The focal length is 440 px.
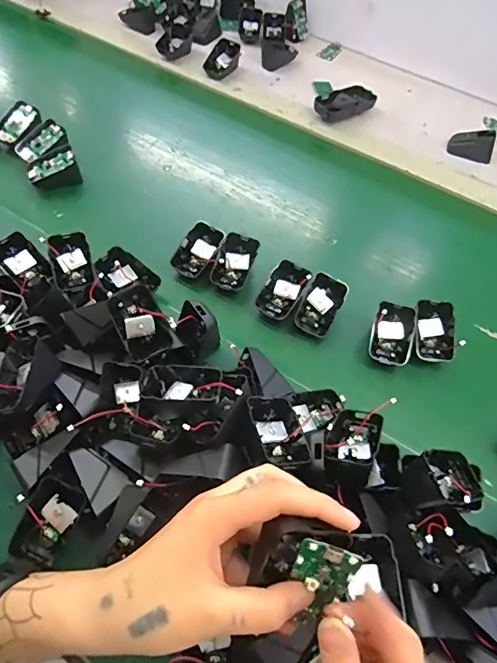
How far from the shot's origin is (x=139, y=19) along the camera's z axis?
85.5cm

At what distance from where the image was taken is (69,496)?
0.37 metres

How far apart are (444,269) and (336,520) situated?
43.9cm

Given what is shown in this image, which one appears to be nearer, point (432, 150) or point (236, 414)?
point (236, 414)

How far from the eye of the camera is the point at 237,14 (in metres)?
0.89

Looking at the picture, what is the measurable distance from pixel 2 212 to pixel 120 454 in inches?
15.94

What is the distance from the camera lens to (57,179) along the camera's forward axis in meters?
0.61

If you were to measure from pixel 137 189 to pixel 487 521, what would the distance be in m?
0.57

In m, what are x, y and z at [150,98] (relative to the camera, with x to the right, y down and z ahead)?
(-0.182, -0.433, 0.824)

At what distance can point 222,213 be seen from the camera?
0.61m

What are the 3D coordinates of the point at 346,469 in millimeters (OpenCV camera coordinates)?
(82, 116, 374)

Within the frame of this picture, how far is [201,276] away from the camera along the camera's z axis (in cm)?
54.7

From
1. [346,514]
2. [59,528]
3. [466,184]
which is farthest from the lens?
[466,184]

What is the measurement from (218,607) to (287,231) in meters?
0.47

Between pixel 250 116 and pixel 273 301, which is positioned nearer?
pixel 273 301

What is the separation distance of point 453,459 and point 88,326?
0.36 m

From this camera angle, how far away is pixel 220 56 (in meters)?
0.78

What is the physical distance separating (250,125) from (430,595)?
27.32 inches

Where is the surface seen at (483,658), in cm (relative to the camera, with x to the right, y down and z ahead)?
(17.2, 23.9, 32.4)

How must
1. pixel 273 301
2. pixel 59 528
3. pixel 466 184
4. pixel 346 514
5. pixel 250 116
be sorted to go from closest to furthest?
pixel 346 514
pixel 59 528
pixel 273 301
pixel 466 184
pixel 250 116

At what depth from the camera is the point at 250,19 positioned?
0.87 m

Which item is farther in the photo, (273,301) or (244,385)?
(273,301)

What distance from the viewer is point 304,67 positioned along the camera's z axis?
2.682ft
